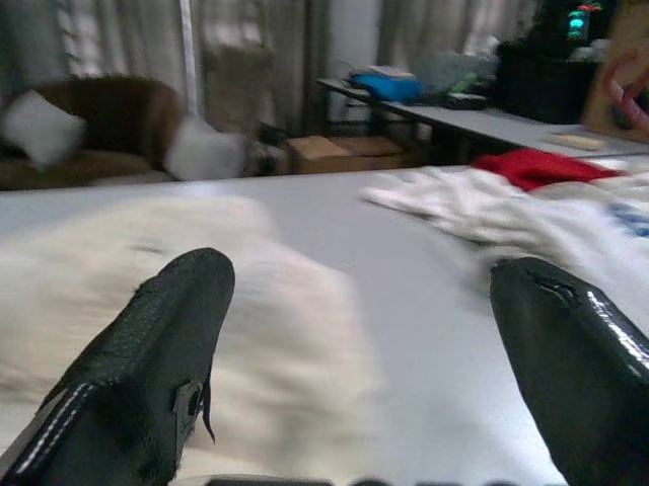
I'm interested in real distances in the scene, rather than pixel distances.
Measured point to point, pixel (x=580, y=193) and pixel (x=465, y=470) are 0.319 meters apart.
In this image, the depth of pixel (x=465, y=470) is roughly 0.221 meters.
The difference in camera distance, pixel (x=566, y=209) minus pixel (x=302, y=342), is 0.168 meters.
